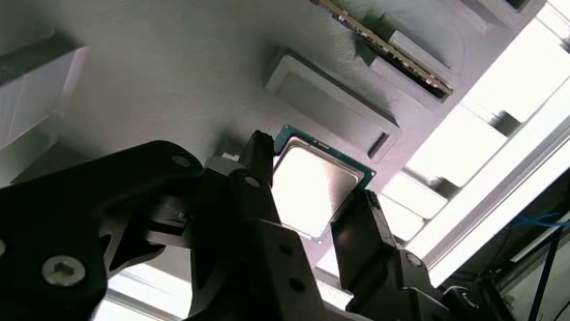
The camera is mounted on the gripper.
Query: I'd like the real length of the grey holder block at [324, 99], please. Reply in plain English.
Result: I make the grey holder block at [324, 99] about 5.9 cm.
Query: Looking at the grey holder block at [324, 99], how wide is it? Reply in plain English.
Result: I'd estimate 1.7 cm.
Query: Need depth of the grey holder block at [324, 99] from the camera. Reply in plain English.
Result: Close to 16.2 cm.
